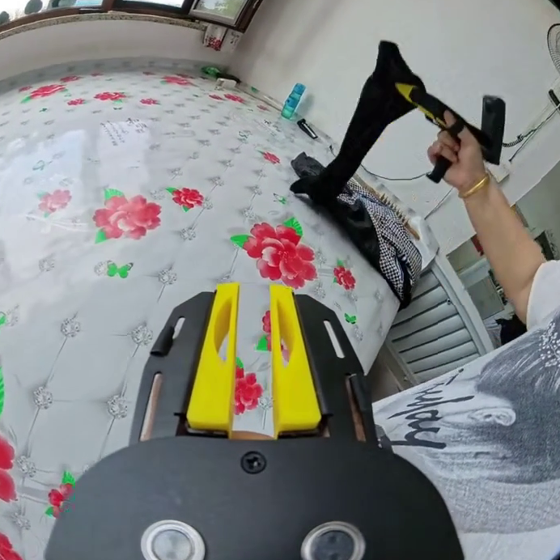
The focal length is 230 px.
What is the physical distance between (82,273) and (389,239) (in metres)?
0.891

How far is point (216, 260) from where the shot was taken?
1.434 feet

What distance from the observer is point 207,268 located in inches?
16.45

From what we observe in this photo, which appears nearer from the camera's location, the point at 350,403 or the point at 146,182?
the point at 350,403

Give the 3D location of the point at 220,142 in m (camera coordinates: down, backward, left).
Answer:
(-0.482, -0.696, 0.200)

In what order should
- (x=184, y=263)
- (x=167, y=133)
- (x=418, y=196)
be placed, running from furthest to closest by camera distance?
(x=418, y=196) > (x=167, y=133) > (x=184, y=263)

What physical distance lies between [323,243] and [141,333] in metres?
0.513

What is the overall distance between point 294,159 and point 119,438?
38.30 inches

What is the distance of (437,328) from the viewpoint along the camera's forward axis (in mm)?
1194

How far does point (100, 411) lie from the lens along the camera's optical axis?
8.24 inches

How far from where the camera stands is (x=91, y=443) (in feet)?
0.590

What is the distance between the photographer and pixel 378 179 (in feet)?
3.788

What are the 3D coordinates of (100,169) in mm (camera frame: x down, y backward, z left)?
(-271, -401, 424)

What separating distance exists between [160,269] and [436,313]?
1416mm

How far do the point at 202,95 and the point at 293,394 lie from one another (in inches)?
53.78

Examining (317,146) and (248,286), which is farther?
(317,146)

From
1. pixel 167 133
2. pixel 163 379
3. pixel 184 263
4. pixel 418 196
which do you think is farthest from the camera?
pixel 418 196

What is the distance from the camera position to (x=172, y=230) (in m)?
0.421

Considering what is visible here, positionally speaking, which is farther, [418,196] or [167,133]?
[418,196]

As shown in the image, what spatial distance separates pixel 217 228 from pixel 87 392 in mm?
396

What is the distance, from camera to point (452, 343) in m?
1.147

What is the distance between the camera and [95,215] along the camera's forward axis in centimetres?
34.5

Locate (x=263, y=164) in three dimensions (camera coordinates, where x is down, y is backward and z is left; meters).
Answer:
(-0.403, -0.737, 0.053)
